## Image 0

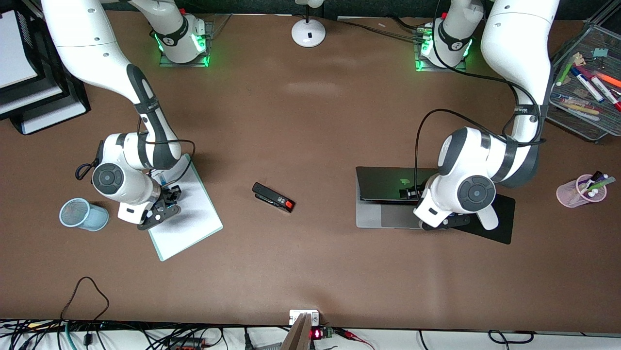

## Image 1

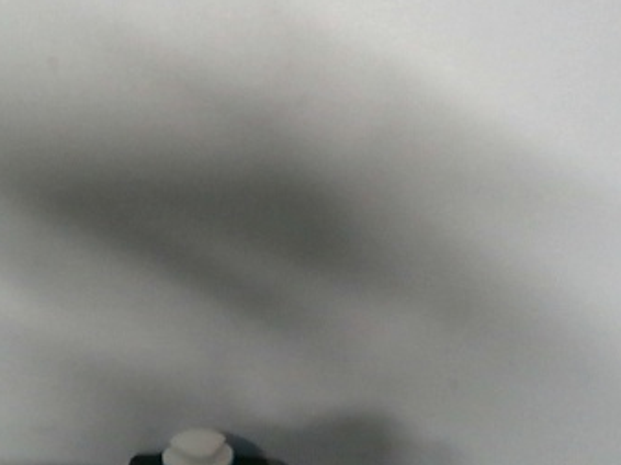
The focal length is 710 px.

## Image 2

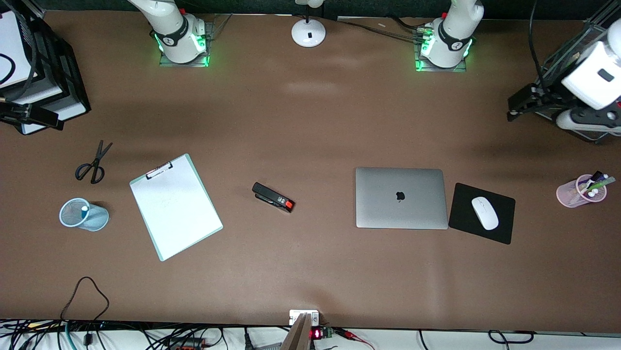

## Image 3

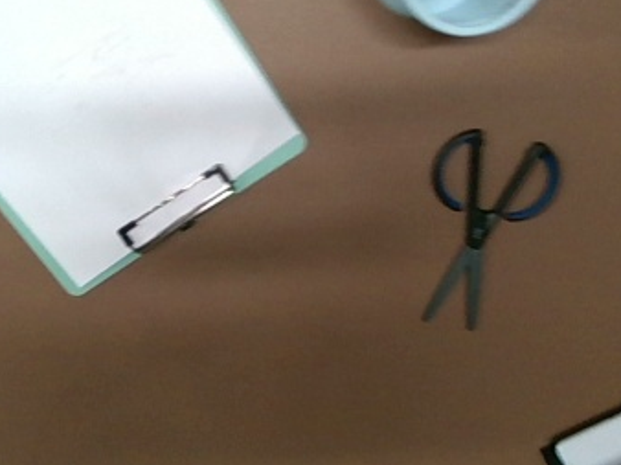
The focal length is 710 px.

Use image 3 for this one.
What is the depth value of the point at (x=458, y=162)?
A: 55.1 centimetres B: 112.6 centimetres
A
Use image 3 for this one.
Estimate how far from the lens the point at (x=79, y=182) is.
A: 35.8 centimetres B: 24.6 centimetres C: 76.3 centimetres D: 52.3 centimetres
D
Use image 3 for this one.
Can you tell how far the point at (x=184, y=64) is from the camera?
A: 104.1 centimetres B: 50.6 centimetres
B
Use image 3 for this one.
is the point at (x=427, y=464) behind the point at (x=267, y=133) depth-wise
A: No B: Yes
B
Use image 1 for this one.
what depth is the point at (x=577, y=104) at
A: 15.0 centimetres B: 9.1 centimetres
A
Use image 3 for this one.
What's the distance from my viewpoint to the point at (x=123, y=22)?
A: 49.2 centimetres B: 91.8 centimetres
A
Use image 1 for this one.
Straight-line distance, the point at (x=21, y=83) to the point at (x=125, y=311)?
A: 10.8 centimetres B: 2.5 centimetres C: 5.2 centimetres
C
